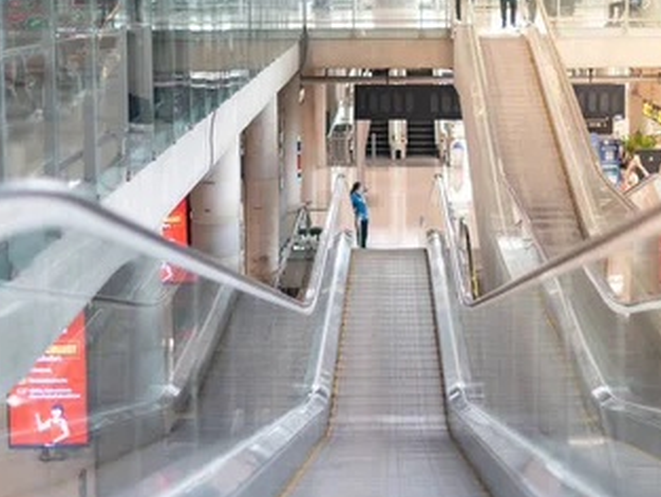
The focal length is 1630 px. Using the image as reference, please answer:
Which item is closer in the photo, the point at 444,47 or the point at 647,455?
the point at 647,455

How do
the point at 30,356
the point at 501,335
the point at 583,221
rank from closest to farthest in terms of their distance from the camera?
the point at 30,356, the point at 501,335, the point at 583,221

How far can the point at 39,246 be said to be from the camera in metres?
3.31

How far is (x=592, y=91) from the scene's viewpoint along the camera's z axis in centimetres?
3267

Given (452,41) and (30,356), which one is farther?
(452,41)

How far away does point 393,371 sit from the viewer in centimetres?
1476

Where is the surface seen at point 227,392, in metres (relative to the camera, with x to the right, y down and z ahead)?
(-0.45, 0.62, 7.06)

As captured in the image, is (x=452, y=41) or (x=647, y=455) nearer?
(x=647, y=455)

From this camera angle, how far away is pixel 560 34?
30.1 meters

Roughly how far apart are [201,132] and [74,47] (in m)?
5.39

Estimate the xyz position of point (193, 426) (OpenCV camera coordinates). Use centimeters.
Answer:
(-48, 62, 570)

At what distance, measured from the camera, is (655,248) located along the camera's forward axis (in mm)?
4835

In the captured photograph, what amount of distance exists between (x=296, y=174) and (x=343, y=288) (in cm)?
2252

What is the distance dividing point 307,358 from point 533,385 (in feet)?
16.8

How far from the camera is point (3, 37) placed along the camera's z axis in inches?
294

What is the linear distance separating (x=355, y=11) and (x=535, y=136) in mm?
8916

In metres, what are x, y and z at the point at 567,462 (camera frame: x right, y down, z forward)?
(0.82, 0.74, 5.62)

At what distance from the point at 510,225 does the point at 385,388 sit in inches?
145

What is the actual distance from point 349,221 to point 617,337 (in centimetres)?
3097

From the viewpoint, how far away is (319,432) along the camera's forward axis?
1181cm

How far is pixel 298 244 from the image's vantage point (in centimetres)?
2977

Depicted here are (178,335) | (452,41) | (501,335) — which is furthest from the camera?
(452,41)

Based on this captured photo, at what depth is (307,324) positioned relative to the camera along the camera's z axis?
41.5ft
